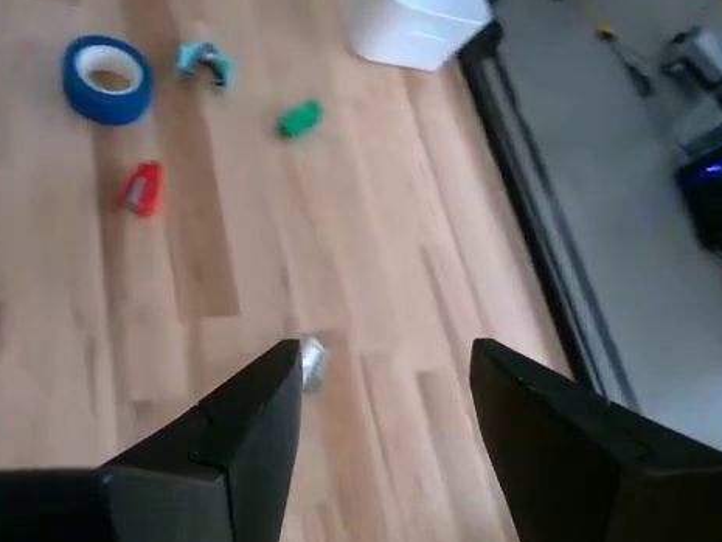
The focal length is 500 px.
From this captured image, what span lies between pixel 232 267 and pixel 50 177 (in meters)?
0.14

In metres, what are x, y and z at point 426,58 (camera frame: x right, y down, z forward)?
(0.071, -0.234, 0.553)

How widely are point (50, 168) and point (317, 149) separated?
0.703 feet

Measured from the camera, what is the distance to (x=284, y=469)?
8.9 cm

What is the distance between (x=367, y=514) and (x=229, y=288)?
0.618 ft

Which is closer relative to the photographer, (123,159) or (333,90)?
(123,159)

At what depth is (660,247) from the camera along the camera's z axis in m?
2.36

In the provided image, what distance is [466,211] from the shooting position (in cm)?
51.9

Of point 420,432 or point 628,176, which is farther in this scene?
point 628,176

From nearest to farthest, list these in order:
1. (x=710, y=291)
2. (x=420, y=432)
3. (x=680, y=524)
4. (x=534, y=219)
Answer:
(x=680, y=524), (x=420, y=432), (x=534, y=219), (x=710, y=291)

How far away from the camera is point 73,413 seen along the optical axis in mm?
289

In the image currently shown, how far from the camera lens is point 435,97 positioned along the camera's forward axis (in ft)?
1.86

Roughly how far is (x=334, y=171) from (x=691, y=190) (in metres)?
2.78

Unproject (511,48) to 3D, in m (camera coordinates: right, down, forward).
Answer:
(0.712, -1.053, 2.396)

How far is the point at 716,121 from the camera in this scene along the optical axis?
119.01 inches

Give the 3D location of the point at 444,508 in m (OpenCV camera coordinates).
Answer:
(0.063, 0.180, 0.381)

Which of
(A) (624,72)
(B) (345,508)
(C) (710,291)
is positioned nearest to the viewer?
(B) (345,508)

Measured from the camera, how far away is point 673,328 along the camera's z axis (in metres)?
2.16

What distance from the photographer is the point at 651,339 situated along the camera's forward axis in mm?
2057

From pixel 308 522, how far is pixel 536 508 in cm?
28.9

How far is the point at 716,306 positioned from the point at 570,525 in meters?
2.85

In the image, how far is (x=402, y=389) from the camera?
15.89 inches

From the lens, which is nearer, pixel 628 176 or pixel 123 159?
pixel 123 159
